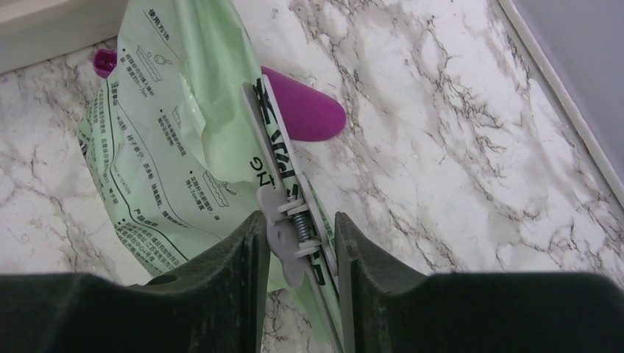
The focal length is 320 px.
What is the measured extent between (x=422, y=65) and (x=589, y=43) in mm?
177

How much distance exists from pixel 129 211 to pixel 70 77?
20.1cm

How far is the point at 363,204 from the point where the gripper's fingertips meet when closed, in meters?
0.175

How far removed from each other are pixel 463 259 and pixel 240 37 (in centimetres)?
29.1

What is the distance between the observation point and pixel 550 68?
0.373 meters

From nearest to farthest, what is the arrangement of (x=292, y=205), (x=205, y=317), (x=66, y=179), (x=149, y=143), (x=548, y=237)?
1. (x=205, y=317)
2. (x=292, y=205)
3. (x=149, y=143)
4. (x=66, y=179)
5. (x=548, y=237)

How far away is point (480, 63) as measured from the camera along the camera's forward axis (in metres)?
0.363

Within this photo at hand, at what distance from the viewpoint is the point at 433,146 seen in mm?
336

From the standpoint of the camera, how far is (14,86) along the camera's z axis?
0.293 meters

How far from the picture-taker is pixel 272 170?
0.483ft

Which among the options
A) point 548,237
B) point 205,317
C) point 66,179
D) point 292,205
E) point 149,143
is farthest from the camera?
point 548,237

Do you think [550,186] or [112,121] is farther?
[550,186]

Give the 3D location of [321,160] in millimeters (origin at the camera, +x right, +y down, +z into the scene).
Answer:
(7, -18, 318)

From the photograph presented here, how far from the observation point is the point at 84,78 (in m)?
0.302

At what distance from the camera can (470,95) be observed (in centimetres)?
35.3

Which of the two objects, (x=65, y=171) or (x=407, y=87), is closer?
(x=65, y=171)

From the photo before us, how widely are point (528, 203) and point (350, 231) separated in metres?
0.311

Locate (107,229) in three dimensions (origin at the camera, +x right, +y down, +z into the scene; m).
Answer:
(-0.183, 0.045, 0.281)

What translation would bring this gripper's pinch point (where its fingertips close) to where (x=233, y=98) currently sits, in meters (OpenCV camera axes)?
(-0.034, -0.059, 0.009)

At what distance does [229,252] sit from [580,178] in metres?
0.415

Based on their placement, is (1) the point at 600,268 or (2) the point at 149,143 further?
(1) the point at 600,268

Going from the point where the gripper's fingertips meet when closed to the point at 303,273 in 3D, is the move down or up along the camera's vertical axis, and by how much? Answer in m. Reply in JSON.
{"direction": "down", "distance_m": 0.024}

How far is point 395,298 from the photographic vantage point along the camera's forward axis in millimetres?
42

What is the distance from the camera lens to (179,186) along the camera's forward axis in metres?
0.186

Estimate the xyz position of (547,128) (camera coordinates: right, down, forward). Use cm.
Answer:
(26.6, -5.7, 35.9)

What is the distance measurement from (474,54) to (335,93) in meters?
0.174

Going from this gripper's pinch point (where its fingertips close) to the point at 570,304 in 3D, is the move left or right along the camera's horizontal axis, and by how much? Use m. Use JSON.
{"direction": "right", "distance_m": 0.031}
